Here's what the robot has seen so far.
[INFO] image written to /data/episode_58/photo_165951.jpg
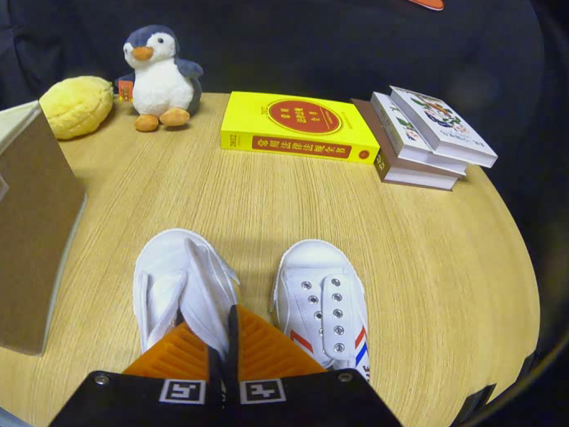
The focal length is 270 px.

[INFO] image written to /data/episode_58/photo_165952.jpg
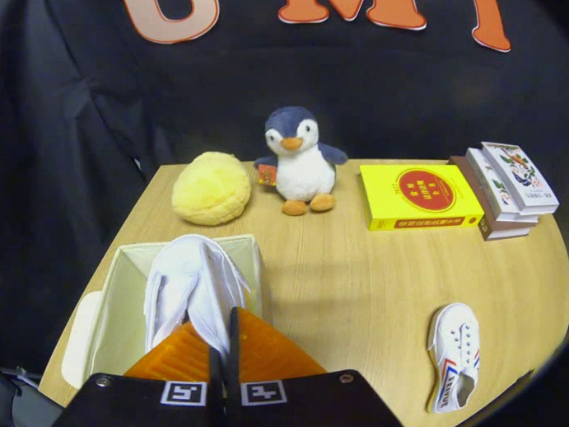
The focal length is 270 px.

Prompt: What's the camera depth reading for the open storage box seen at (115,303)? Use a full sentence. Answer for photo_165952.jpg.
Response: The range from the camera to the open storage box seen at (115,303) is 27.0 cm.

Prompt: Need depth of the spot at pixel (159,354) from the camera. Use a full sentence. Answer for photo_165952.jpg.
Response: Measured from the camera, the spot at pixel (159,354) is 8.8 cm away.

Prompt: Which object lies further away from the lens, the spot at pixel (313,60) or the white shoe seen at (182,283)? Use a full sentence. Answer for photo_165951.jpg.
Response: Ranking the spot at pixel (313,60) and the white shoe seen at (182,283) by depth, the farther comes out as the spot at pixel (313,60).

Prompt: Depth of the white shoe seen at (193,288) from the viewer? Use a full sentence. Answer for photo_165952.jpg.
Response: The picture puts the white shoe seen at (193,288) at a depth of 13.4 cm.

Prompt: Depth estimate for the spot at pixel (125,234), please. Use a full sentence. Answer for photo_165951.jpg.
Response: The estimated depth of the spot at pixel (125,234) from the camera is 28.7 cm.

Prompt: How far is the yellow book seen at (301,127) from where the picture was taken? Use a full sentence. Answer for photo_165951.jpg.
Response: Relative to the camera, the yellow book seen at (301,127) sits at a depth of 42.8 cm.

